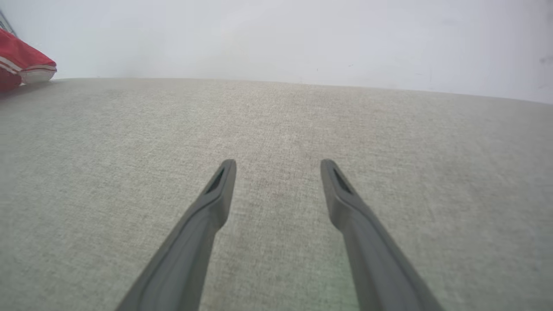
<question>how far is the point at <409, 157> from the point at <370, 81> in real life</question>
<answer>That's roughly 34.9 cm.</answer>
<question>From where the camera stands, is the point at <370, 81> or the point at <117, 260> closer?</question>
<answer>The point at <117, 260> is the nearer one.</answer>
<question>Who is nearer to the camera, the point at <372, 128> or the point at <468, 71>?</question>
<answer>the point at <372, 128></answer>
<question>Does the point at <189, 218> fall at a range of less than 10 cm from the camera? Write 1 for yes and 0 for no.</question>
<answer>1</answer>
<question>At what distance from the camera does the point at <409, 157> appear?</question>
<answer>Its depth is about 16.4 cm.</answer>
